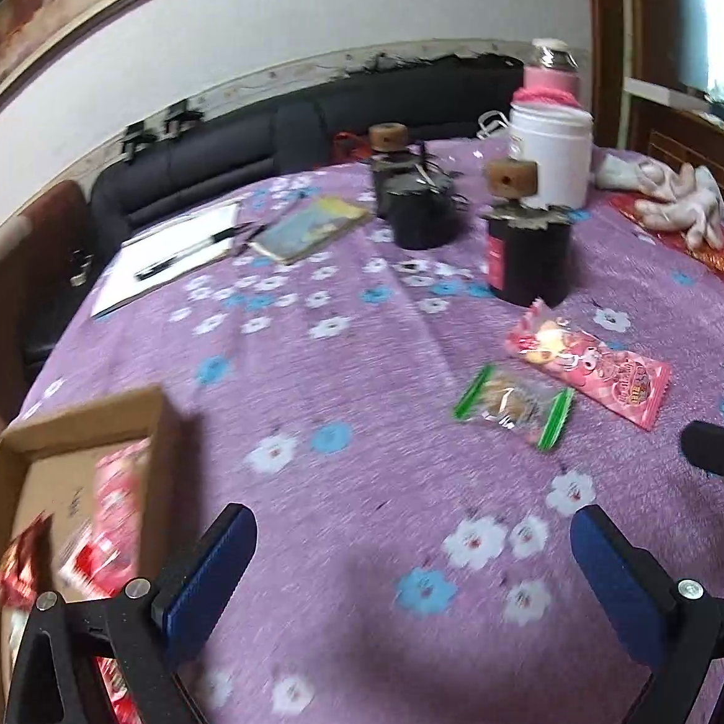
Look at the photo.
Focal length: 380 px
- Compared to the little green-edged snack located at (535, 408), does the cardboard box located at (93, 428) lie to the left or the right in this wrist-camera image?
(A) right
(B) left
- (B) left
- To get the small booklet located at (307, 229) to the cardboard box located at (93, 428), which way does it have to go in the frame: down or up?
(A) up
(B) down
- (B) down
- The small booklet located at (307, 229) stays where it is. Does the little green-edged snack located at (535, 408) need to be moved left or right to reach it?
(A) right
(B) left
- (B) left
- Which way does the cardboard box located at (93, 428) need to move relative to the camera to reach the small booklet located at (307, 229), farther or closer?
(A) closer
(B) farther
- (B) farther
